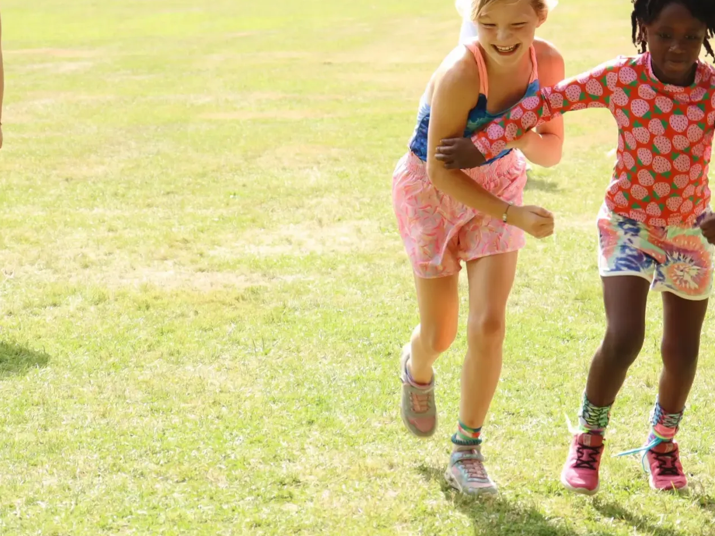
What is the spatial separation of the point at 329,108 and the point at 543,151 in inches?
496

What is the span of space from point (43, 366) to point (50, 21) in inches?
1057

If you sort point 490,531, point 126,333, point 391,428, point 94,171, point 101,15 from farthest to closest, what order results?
point 101,15
point 94,171
point 126,333
point 391,428
point 490,531

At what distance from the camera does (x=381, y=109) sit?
17.1 m

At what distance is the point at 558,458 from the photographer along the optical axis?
18.1 ft

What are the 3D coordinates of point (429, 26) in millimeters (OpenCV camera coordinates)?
(1350, -4543, 28835)

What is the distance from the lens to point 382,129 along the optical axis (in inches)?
606

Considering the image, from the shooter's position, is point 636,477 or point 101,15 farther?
point 101,15

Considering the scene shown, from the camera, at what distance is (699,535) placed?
4.73 meters

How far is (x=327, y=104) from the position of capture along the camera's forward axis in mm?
17668

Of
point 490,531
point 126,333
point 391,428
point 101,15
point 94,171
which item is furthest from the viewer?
point 101,15

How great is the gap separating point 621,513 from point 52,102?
47.2 ft

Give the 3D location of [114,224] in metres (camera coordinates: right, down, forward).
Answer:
(-1.64, -0.29, 10.54)

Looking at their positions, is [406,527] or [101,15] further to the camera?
[101,15]

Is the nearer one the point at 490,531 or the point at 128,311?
the point at 490,531

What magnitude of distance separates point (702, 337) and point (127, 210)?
5082 mm

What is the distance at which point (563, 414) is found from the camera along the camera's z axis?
602 centimetres

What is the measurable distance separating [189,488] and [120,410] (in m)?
1.03

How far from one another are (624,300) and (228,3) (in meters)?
32.7

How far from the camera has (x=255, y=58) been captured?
23784 mm

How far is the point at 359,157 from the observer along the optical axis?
13530mm

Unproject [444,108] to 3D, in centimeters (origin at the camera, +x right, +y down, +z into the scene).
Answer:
(27, -49, 470)

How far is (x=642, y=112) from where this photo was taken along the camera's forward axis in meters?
4.69
